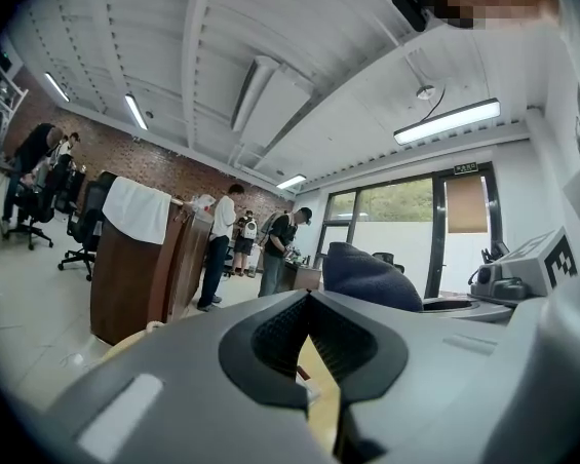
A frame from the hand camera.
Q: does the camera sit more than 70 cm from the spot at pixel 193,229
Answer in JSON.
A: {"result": true}
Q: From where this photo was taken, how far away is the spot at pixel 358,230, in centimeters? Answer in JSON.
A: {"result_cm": 297.9}
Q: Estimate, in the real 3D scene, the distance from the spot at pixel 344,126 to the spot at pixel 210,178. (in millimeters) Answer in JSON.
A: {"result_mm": 3396}
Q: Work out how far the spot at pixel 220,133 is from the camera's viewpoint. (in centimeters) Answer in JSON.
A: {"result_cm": 280.5}
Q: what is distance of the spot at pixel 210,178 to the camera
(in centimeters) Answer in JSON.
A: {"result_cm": 369.6}
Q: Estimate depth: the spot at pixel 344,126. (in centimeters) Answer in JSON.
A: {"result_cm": 191.9}
